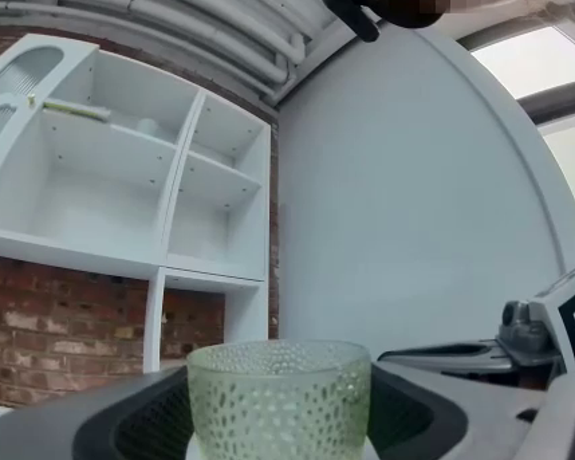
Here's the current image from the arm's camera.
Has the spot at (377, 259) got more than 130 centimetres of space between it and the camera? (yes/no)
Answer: No.
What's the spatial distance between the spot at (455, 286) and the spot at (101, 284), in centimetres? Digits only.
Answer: 106
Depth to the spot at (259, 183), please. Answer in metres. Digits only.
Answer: 0.68
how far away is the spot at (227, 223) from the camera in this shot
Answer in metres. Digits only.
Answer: 0.81
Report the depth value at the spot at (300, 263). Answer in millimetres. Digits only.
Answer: 929
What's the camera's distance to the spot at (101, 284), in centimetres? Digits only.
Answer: 48
